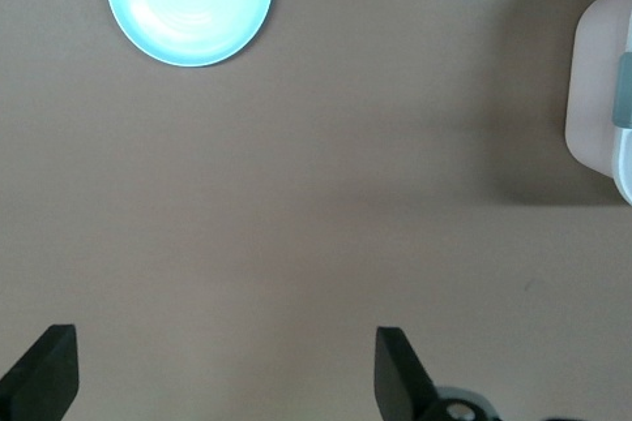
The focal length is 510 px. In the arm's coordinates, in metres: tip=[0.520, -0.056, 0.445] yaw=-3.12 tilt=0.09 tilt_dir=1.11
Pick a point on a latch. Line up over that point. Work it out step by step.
Latch: at (630, 101)
Where the gripper would land: (265, 152)
Error right in the picture ≈ 0.316 m
Error up in the picture ≈ 0.063 m
Picture right, in the arm's axes = (cos(yaw), sin(yaw)) = (cos(-3.12), sin(-3.12)) = (-1.000, -0.022)
Picture up, in the arm's axes = (-sin(yaw), cos(yaw)) = (0.022, -1.000)
Move = error right · picture right + error up · picture up = 0.316 · (-1.000, -0.022) + 0.063 · (0.022, -1.000) = (-0.315, -0.070) m
New position = tip + move = (0.520, -0.056) + (-0.315, -0.070) = (0.205, -0.126) m
Distance to move = √((-0.315)² + (-0.070)²) = 0.323 m
Lined up before the move (within 0.02 m)? 0.323 ≥ 0.02, so no
